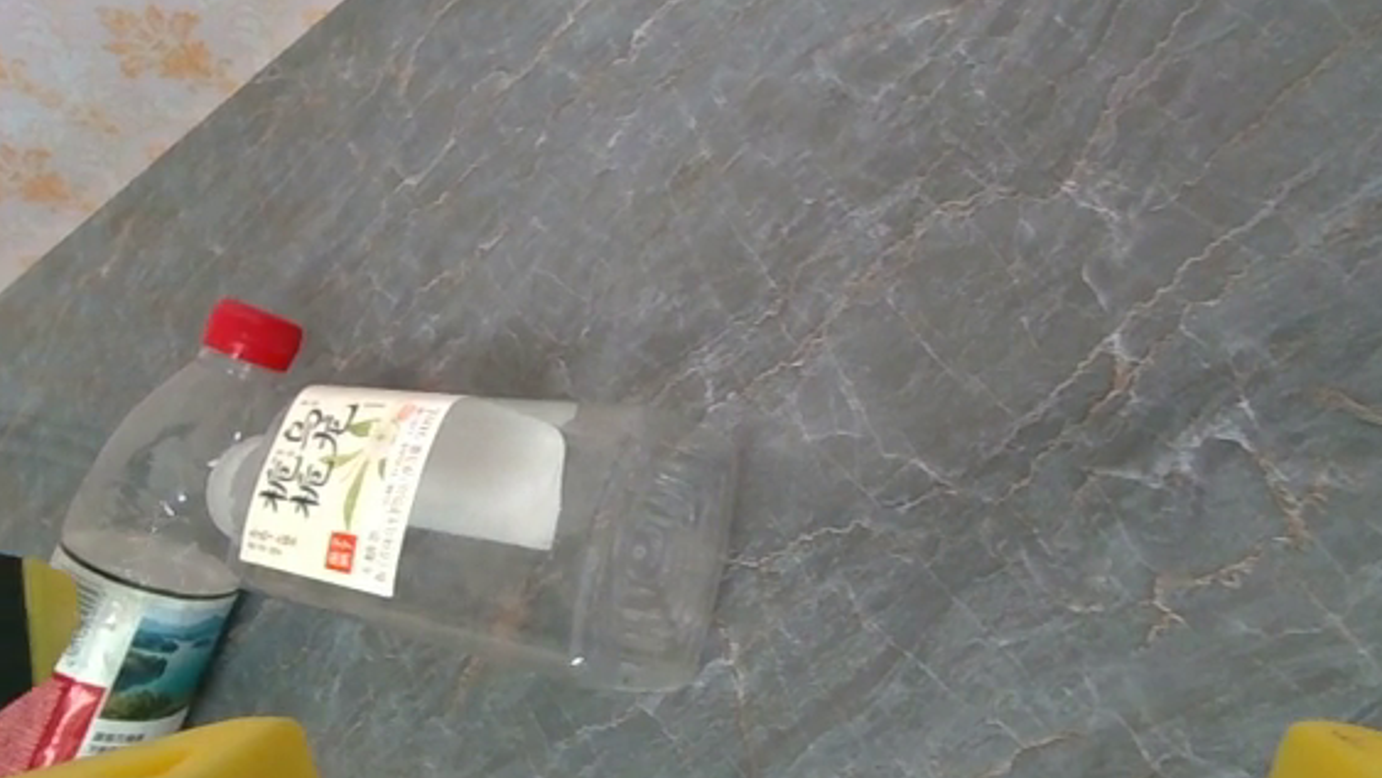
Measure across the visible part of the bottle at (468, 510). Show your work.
Physical size ≈ 6.3 cm
Opposite edges: (439, 639), (493, 402)
Apparent size = √((493 - 439)² + (639 - 402)²) = 243 px
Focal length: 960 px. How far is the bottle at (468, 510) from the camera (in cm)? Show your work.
Distance from the camera = focal length · physical size / apparent size = 960 · 6.3 / 243 = 24.9 cm
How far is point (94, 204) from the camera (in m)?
0.57
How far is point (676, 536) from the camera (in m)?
0.24
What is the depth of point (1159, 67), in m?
0.24
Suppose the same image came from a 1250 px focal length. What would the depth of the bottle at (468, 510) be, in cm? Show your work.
Distance from the camera = focal length · physical size / apparent size = 1250 · 6.3 / 243 = 32.4 cm
